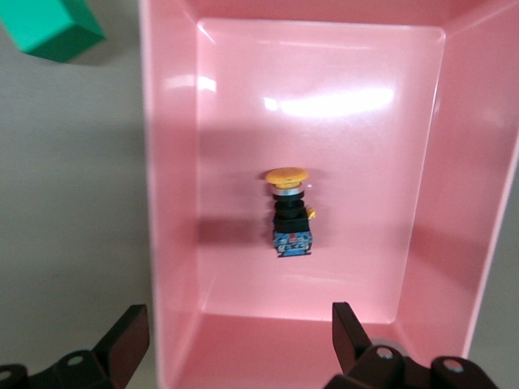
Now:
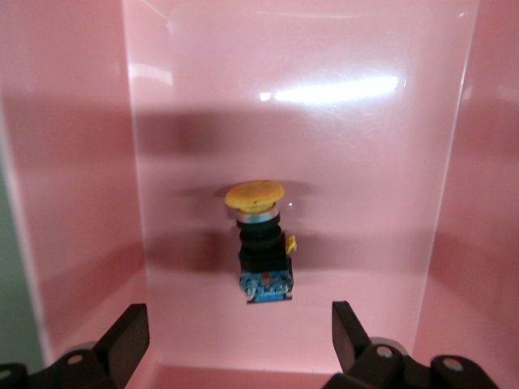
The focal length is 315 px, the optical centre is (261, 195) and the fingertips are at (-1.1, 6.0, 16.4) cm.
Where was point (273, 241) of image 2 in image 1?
[299, 210]
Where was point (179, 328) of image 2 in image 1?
[220, 282]
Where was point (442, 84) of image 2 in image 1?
[420, 101]
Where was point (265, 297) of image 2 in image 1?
[291, 252]
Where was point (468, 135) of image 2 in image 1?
[438, 139]
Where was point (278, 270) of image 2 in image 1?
[302, 231]
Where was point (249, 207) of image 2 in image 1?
[284, 183]
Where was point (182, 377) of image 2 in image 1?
[220, 321]
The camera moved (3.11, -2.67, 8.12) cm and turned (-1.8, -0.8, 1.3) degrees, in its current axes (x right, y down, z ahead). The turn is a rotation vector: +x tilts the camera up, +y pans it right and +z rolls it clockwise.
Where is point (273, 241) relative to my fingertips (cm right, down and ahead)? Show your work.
Same point in image 1: (299, 210)
Lens distortion: small
With the camera's turn undone = (299, 210) rotated by (1.8, 0.8, -1.3) degrees = (304, 199)
Disparity in y = 199 - 241 = -42 px
Pixels from centre = 199 - 195 = 4 px
Depth = (focal length · move down - pixels from centre · move ahead) / disparity = (315 · (-2.67) - 4 · 8.12) / (-42) = (-841.05 - 32.48) / (-42) = -873.53 / (-42) = 20.8 cm
Right of the camera = (x - centre x) · depth / focal length = (273 - 261) · 20.8 / 315 = 0.8 cm
Down from the camera = (y - centre y) · depth / focal length = (241 - 195) · 20.8 / 315 = 3.0 cm
Offset = (right, down, depth) - fingertips = (0.8, 3.0, 20.8) - (-1.1, 6.0, 16.4) = (1.9, -3.0, 4.4) cm
Between the fingers? no
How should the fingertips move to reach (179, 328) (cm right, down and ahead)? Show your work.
Same point in image 1: (220, 282)
Lens distortion: small
With the camera's turn undone = (220, 282) rotated by (1.8, 0.8, -1.3) degrees = (227, 272)
Disparity in y = 272 - 328 = -56 px
Pixels from centre = 272 - 195 = 77 px
Depth = (focal length · move down - pixels from centre · move ahead) / disparity = (315 · (-2.67) - 77 · 8.12) / (-56) = (-841.05 - 625.24) / (-56) = -1466.29 / (-56) = 26.2 cm
Right of the camera ≈ -6.9 cm
Down from the camera ≈ 11.2 cm
Offset = (right, down, depth) - fingertips = (-6.9, 11.2, 26.2) - (-1.1, 6.0, 16.4) = (-5.8, 5.2, 9.8) cm
Between the fingers? no
